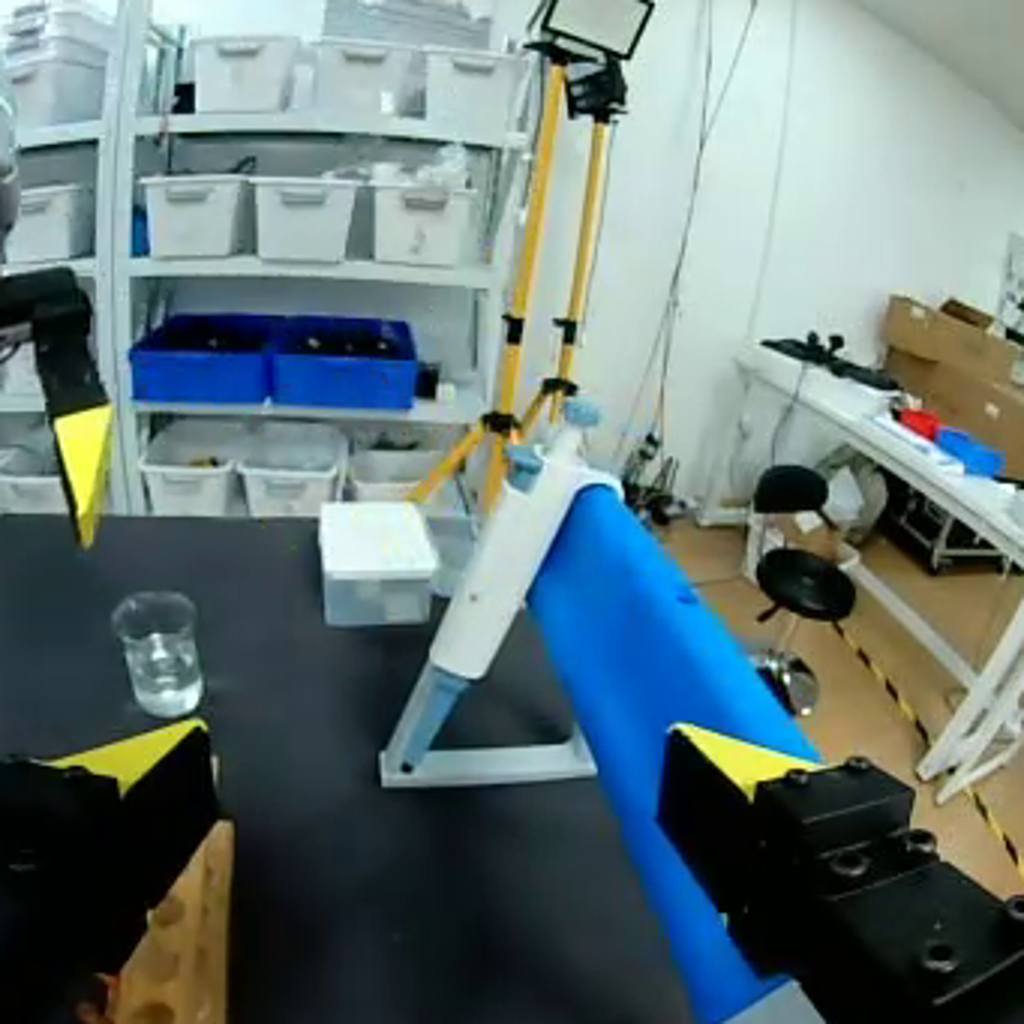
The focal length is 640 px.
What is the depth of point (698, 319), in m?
2.456
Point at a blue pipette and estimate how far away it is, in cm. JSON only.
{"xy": [638, 710], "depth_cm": 20.0}
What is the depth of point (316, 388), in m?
1.769
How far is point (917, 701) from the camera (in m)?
1.610
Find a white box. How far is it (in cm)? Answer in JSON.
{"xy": [376, 560], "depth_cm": 58.4}
